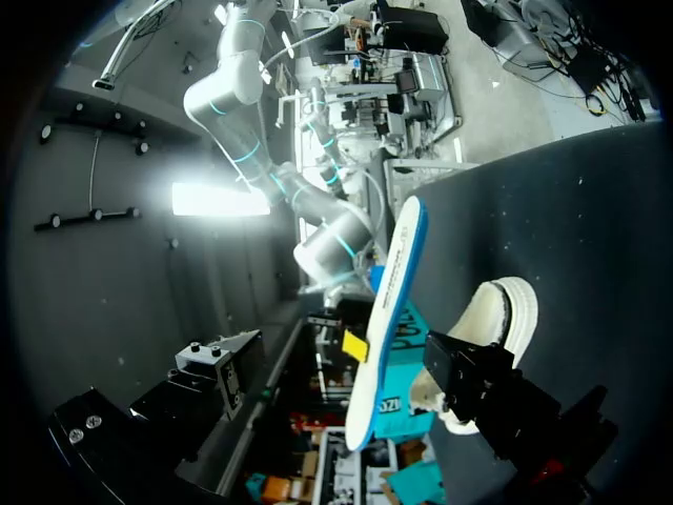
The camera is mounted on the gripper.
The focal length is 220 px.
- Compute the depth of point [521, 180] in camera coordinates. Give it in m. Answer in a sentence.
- The camera is separated from point [521, 180] by 0.17m.
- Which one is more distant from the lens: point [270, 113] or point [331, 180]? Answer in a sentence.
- In this photo, of point [270, 113] and point [331, 180], the more distant one is point [270, 113].
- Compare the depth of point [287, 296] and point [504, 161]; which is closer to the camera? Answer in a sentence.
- Comparing how far point [287, 296] and point [504, 161] are from the camera, the nearer is point [504, 161].
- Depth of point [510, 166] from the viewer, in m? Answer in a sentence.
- Along the camera's viewing axis, point [510, 166] is 0.19m out.
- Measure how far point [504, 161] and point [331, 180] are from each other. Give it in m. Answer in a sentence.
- From point [504, 161] to point [331, 180] it is 1.38m.
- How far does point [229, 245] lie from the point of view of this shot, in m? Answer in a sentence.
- The camera is separated from point [229, 245] by 3.46m.
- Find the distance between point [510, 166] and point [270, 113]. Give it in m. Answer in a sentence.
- Going straight from point [510, 166] to point [270, 113] covers 5.06m.
